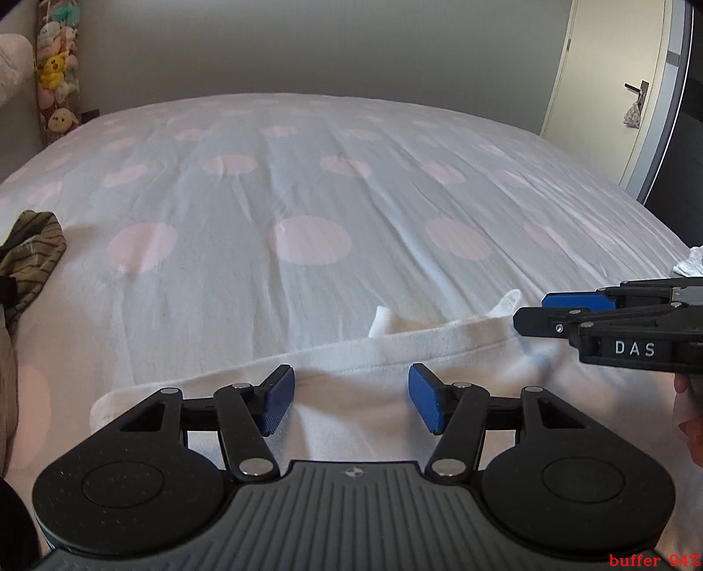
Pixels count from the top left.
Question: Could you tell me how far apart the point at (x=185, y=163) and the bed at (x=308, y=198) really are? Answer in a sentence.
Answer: It's about 7.9in.

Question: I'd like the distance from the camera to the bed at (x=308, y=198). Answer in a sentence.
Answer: The camera is 13.2in from the bed at (x=308, y=198).

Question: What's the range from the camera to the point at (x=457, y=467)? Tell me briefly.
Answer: Approximately 2.4in.

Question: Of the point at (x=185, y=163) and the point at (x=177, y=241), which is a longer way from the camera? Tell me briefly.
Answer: The point at (x=185, y=163), by depth.

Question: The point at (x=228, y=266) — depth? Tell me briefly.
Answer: 9.5in or so.

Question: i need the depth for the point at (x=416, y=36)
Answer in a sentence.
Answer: It's 56.5in away.

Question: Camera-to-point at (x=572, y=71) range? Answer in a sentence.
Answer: The camera is 60.5in from the point at (x=572, y=71).

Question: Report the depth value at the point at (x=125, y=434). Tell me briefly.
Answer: Approximately 2.5in.

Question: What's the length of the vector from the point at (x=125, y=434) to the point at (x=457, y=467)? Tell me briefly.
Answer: Roughly 3.2in.

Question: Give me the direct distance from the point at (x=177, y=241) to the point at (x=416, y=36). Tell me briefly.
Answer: Straight line: 75.7in.

